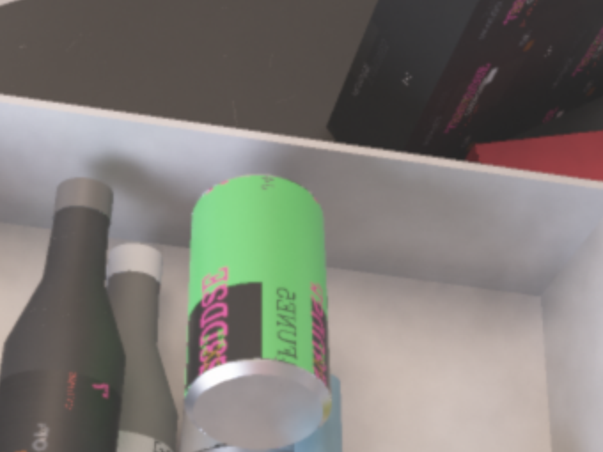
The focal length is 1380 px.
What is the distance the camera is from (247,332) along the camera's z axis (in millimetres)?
607

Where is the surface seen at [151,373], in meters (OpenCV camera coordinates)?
(-0.076, 0.075, 0.699)

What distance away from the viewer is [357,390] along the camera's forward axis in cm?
77.9

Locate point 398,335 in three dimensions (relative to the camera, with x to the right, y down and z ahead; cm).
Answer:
(5.5, 6.3, 80.3)

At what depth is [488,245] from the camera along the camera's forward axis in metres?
0.791

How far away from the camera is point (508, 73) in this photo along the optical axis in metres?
0.802

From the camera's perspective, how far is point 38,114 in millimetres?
694

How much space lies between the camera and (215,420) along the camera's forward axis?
0.621 meters

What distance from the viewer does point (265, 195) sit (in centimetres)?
66.4

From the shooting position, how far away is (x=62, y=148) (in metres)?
0.719

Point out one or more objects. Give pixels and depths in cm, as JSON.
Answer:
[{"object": "can", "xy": [258, 314], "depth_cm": 61.3}]
